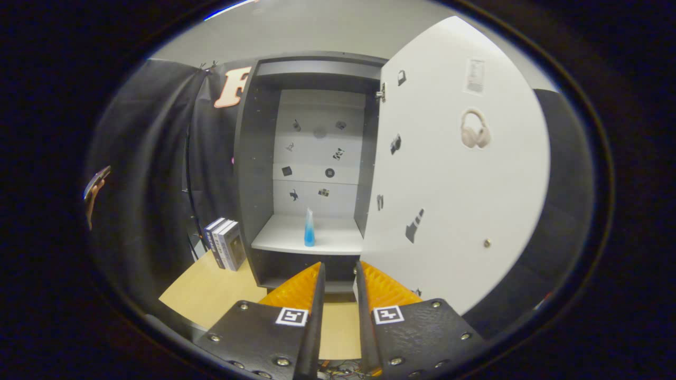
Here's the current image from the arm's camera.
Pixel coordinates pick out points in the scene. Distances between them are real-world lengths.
Length of the straight line joining the spot at pixel (275,302) and the spot at pixel (315,190)? Round it.
around 61 centimeters

What's the distance from my viewpoint to the spot at pixel (395,111)? Round it.
around 27 centimeters

Nearer to camera: the spot at pixel (275,302), or the spot at pixel (315,190)?
the spot at pixel (275,302)

Can you see whether the spot at pixel (278,146) or the spot at pixel (242,114) is farther from the camera?
the spot at pixel (278,146)

